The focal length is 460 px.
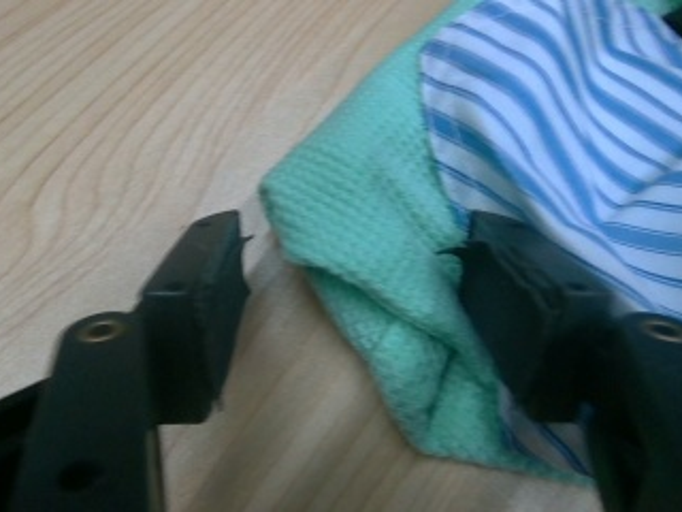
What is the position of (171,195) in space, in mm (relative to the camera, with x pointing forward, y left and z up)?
(116, 43, 15)

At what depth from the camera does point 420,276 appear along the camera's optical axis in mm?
93

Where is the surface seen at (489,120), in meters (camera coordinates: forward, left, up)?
(0.099, -0.031, 0.029)

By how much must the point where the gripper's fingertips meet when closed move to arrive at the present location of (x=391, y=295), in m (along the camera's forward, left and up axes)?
(-0.022, -0.004, -0.001)

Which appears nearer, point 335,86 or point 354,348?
point 354,348

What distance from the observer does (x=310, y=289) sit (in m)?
0.109

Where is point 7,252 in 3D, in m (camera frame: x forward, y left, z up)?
(0.106, 0.080, 0.001)

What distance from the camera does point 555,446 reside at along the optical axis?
3.21 inches

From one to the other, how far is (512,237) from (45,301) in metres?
0.102

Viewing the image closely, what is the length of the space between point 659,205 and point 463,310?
0.053 m

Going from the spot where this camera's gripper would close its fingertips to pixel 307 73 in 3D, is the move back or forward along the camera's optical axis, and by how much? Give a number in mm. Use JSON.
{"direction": "forward", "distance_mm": 22}

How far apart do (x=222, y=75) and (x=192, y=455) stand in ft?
0.332

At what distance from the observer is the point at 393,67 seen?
104mm

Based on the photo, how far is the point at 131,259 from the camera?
0.108 m

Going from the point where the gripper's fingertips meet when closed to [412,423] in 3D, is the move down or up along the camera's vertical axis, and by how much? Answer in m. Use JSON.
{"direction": "down", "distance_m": 0.028}

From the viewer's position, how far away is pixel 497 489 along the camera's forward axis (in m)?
0.096

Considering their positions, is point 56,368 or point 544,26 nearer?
point 56,368

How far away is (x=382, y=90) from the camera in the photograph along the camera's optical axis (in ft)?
0.336

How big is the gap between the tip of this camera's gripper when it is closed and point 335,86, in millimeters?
60

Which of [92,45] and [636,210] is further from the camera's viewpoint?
[92,45]

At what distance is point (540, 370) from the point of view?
0.072 meters

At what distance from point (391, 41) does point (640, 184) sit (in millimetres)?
81

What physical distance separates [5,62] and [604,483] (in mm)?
170

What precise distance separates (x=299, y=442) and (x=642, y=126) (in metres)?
0.112

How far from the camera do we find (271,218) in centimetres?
9.5

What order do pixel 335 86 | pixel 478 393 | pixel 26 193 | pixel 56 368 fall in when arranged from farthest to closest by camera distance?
pixel 335 86 > pixel 26 193 > pixel 478 393 > pixel 56 368

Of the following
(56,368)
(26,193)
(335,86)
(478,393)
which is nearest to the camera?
(56,368)
